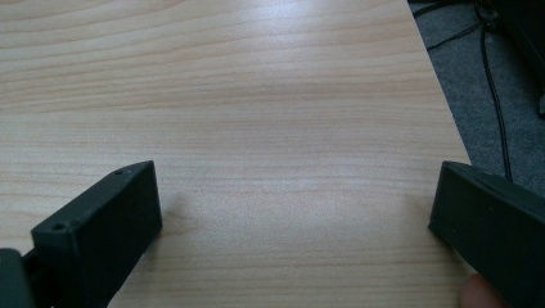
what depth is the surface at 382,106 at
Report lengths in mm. 118
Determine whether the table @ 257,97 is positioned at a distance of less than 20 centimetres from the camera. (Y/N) Y
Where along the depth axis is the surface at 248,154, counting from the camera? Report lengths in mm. 108
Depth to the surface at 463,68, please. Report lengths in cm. 102.1
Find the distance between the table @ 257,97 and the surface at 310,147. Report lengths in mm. 33
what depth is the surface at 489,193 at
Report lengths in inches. 2.6
